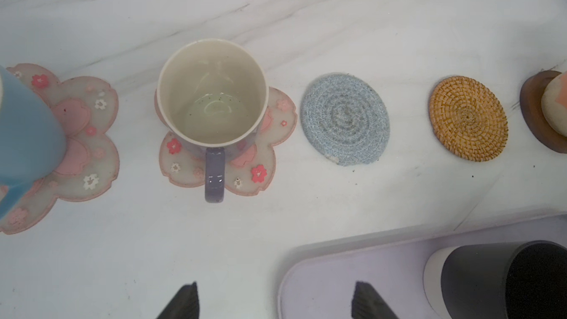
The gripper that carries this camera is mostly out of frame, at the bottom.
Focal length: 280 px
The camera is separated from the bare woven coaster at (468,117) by 14.1 in.
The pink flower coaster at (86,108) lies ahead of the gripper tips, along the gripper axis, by 8.3 in.
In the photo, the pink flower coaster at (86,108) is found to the left of the gripper.
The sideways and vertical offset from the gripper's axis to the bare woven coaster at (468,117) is 9.5 in to the right and 2.0 in down.
